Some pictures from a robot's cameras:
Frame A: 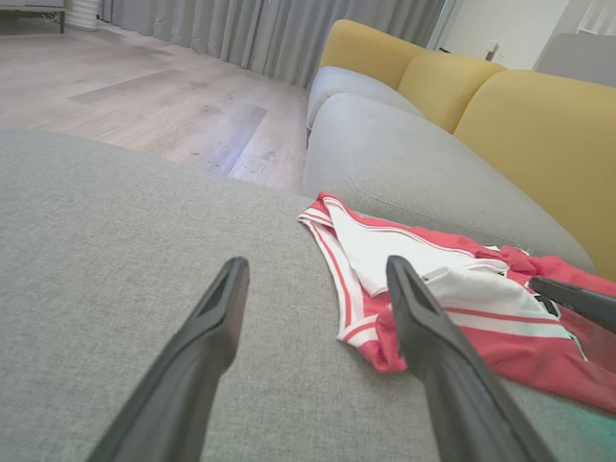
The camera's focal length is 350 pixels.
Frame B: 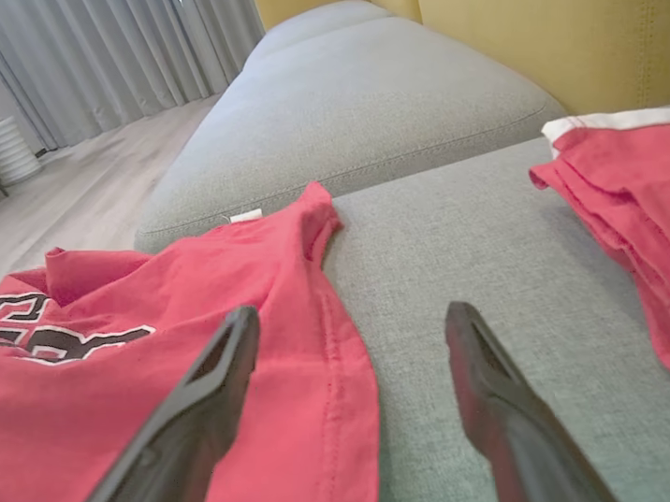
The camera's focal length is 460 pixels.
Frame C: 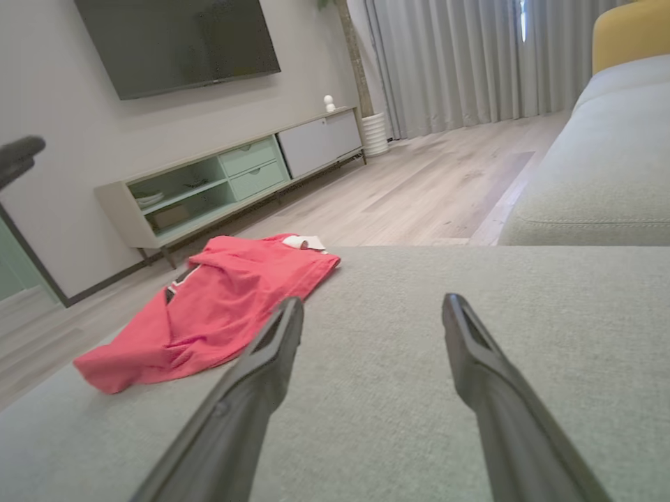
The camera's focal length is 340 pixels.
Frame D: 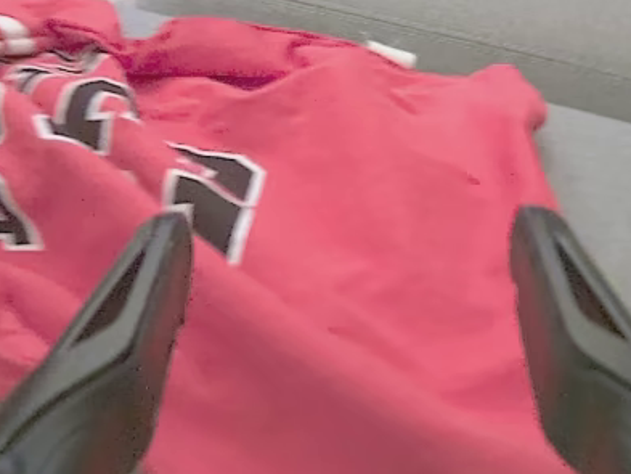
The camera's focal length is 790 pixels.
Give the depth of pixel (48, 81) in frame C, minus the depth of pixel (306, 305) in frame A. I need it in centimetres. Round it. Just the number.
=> 158
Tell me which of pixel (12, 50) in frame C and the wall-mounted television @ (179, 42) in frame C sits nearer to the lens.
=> pixel (12, 50) in frame C
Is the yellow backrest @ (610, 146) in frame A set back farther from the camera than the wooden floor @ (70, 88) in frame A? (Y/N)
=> N
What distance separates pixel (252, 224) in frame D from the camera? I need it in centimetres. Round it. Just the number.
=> 24
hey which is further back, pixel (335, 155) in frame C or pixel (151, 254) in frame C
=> pixel (335, 155) in frame C
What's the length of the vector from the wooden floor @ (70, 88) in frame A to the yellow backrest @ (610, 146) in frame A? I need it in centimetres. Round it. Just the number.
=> 192
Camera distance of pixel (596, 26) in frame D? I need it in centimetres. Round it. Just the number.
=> 54
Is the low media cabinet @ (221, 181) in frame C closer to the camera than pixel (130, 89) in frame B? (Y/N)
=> Y
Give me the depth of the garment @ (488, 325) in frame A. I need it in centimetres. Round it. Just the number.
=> 23
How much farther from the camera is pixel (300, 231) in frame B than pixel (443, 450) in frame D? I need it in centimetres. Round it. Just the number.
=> 9
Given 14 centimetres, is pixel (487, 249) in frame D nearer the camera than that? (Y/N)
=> N
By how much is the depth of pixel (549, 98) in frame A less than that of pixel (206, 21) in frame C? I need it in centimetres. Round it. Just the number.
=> 127
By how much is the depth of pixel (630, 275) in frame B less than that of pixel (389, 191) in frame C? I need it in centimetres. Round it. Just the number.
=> 196
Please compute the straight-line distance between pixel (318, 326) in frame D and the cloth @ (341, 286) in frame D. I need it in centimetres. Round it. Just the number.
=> 2
